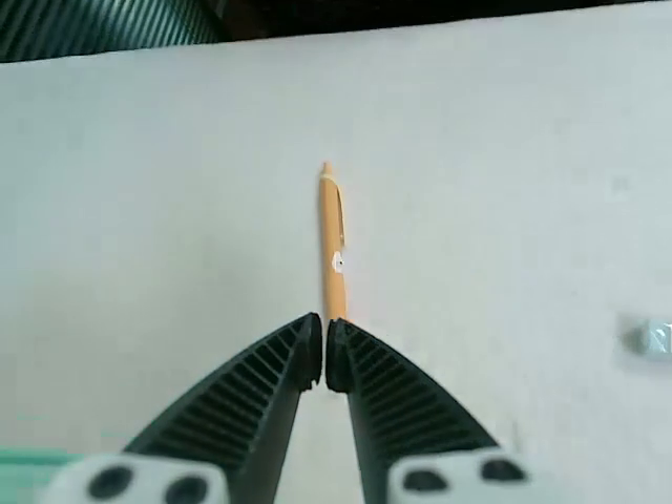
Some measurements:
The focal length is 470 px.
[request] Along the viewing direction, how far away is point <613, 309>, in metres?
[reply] Approx. 0.243 m.
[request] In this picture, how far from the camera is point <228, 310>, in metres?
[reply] Approx. 0.289 m.
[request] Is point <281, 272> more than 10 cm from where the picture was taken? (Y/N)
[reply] Y.
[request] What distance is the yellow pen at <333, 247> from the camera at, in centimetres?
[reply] Approx. 28.4 cm.
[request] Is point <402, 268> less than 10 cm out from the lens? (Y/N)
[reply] N.
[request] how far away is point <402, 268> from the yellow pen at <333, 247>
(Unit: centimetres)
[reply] Approx. 4.3 cm.
